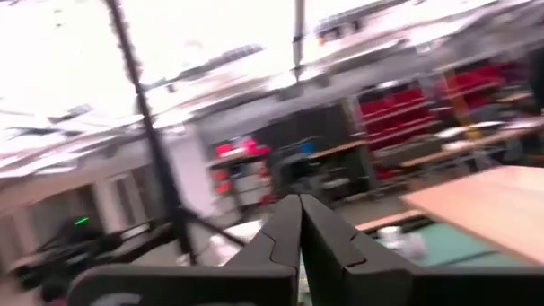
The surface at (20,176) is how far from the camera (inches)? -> about 163.8 inches
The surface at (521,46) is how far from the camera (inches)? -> about 158.7 inches
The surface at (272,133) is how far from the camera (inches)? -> about 167.1 inches
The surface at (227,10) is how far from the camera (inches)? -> about 141.4 inches
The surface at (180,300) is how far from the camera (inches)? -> about 1.4 inches
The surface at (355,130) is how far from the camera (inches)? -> about 161.6 inches
